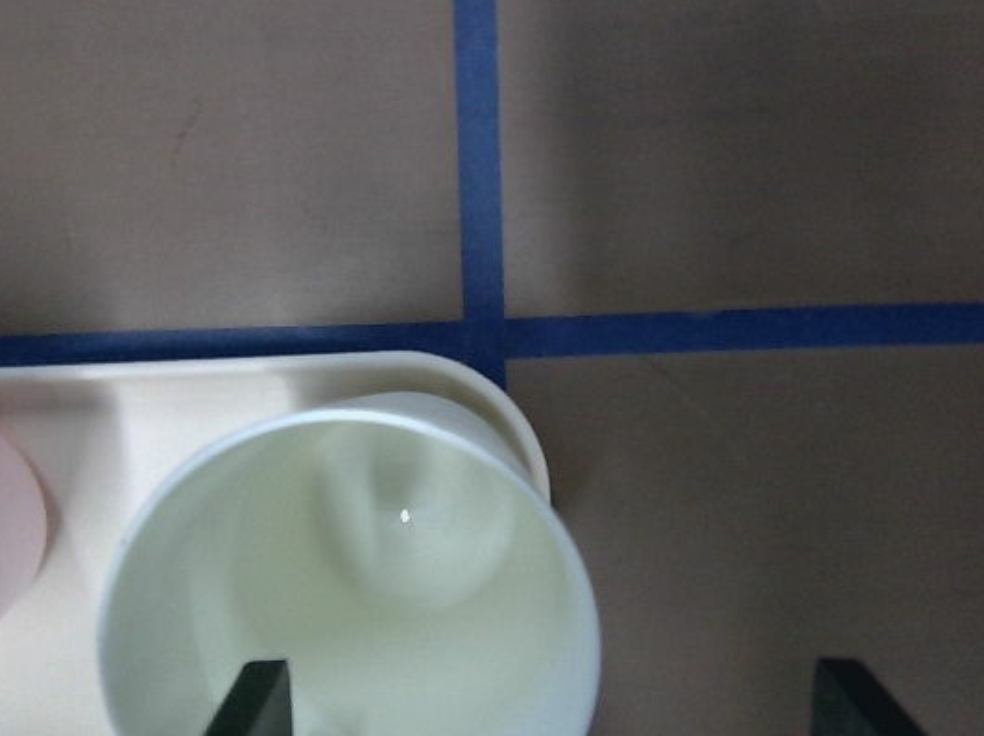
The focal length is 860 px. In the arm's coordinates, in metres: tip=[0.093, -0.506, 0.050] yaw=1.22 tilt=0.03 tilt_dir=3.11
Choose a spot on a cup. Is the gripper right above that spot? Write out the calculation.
Cup: at (368, 541)
Going straight down, the gripper lands at: (560, 677)
Error right in the image: about -0.044 m
Error up in the image: about 0.013 m
Image right, in the arm's axes = (cos(yaw), sin(yaw)) = (cos(1.22), sin(1.22)) = (0.344, 0.939)
Image up, in the arm's axes = (-sin(yaw), cos(yaw)) = (-0.939, 0.344)
Move = error right * image right + error up * image up = -0.044 * (0.344, 0.939) + 0.013 * (-0.939, 0.344) = (-0.027, -0.037) m
Target = tip + move = (0.093, -0.506) + (-0.027, -0.037) = (0.066, -0.543) m
Length of the move = sqrt((-0.027)^2 + (-0.037)^2) = 0.046 m
Lined up (within 0.02 m)? 0.046 >= 0.02, so no
